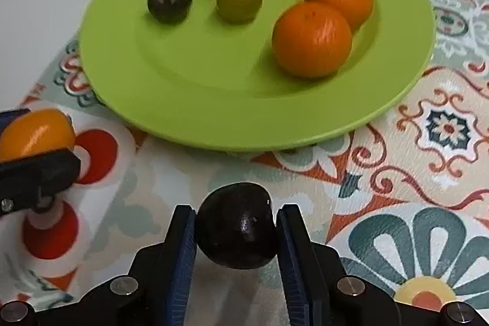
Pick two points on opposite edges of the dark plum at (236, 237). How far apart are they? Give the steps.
Actual span ≈ 2.7 cm
Edges: (227, 186), (242, 270)
Span in the image = √((242 - 227)² + (270 - 186)²) = 85 px
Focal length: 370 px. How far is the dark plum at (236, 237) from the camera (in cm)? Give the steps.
Depth = focal length · actual span / span in the image = 370 · 2.7 / 85 = 11.8 cm
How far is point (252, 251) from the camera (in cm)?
10.8
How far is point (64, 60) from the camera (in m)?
0.232
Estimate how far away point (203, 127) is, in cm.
16.5
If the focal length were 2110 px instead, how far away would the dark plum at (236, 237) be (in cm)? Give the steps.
Depth = focal length · actual span / span in the image = 2110 · 2.7 / 85 = 67.0 cm
